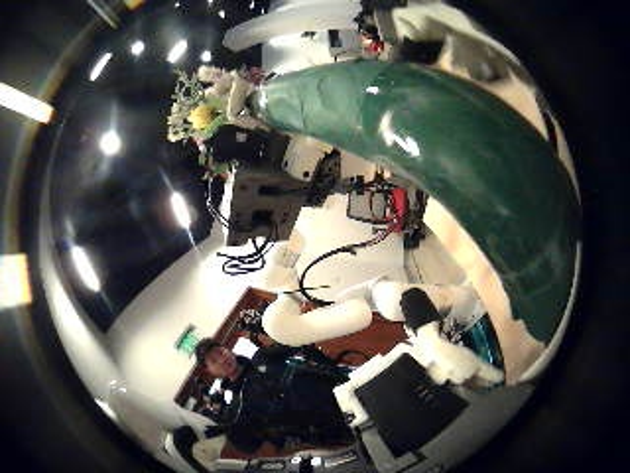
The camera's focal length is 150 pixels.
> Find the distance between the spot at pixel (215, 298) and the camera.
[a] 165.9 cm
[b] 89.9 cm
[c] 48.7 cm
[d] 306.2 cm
a
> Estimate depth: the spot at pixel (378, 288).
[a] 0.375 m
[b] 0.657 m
a
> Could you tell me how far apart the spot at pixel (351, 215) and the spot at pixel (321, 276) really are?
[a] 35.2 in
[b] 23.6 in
a
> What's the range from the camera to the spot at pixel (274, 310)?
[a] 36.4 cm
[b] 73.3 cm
a
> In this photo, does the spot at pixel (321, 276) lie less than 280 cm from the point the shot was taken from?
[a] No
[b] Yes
b
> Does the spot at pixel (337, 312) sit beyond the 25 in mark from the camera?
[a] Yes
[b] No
b
